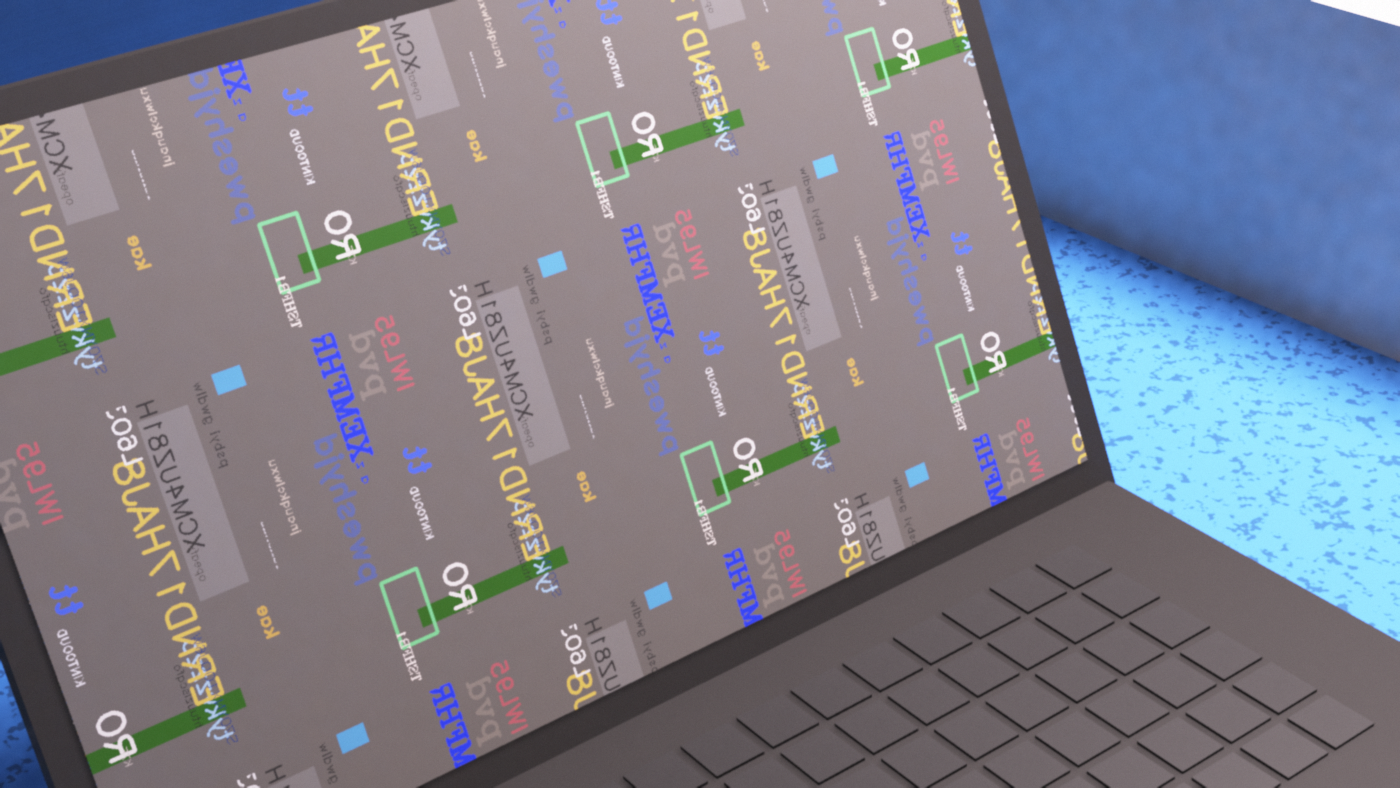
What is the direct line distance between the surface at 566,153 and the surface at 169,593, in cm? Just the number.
15.9
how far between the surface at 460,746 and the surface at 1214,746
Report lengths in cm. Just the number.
19.9
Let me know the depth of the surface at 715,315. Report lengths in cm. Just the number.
60.5
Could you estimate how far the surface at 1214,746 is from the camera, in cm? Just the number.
56.7
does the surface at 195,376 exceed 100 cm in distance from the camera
no
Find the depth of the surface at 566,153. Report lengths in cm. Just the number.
58.1
